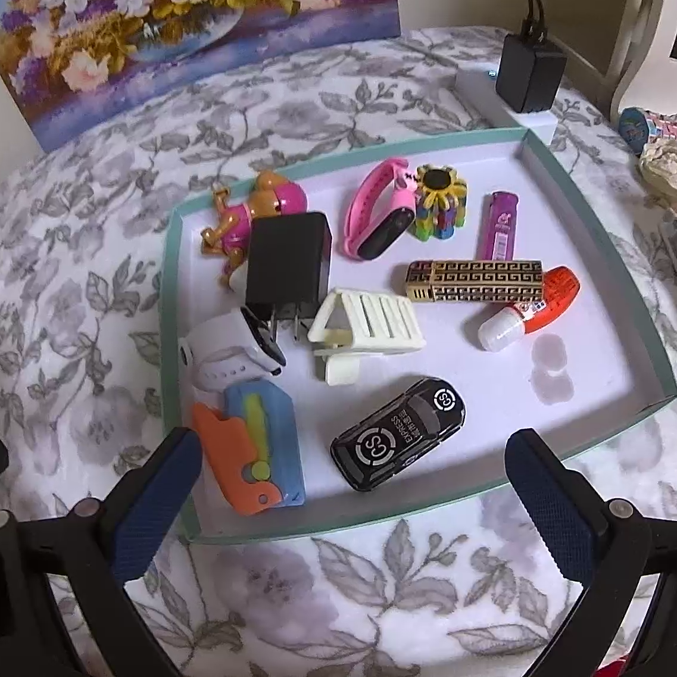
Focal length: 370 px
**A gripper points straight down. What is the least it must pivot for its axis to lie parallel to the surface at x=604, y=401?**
89 deg

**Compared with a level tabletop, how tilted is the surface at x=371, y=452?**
5 deg

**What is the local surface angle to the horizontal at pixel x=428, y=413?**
32 deg

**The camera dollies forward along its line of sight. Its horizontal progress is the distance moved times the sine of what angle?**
22 deg

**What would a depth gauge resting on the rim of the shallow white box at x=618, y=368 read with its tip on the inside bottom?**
0.02 m

